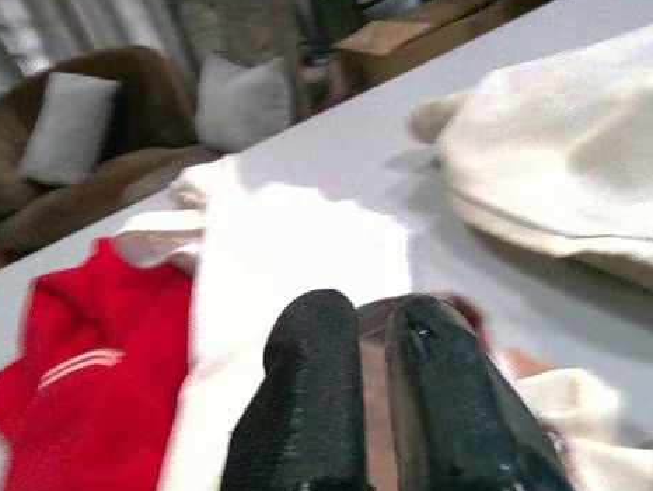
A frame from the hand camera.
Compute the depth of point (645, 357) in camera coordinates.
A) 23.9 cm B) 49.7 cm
A) 23.9 cm
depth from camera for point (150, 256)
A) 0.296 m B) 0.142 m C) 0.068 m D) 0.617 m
A) 0.296 m
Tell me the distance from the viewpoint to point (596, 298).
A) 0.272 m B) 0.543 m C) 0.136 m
A) 0.272 m
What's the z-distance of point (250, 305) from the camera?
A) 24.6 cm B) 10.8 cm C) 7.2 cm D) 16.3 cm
A) 24.6 cm
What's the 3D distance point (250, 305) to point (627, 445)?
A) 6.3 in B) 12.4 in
A) 6.3 in
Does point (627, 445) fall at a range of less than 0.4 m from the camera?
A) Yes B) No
A) Yes
